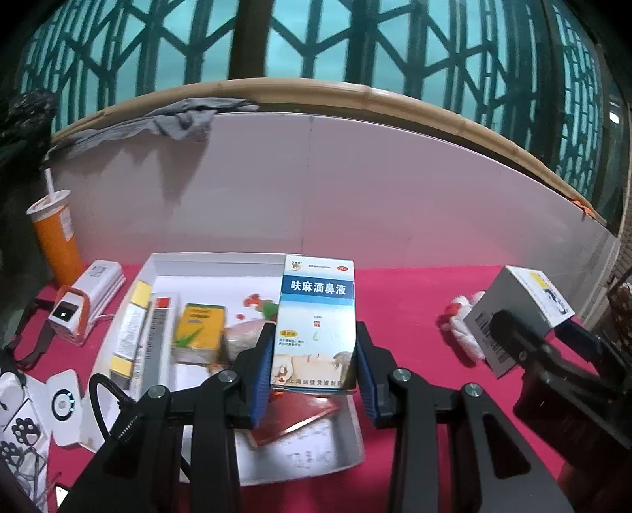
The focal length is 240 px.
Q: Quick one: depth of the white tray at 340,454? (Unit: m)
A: approx. 0.173 meters
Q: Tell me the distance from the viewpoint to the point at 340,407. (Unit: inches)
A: approx. 7.8 inches
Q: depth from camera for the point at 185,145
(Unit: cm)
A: approx. 27.9 centimeters
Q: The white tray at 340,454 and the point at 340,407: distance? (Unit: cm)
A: approx. 4.9 centimeters
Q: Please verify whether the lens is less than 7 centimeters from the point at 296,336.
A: no
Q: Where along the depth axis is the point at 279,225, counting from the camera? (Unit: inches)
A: approx. 14.6 inches
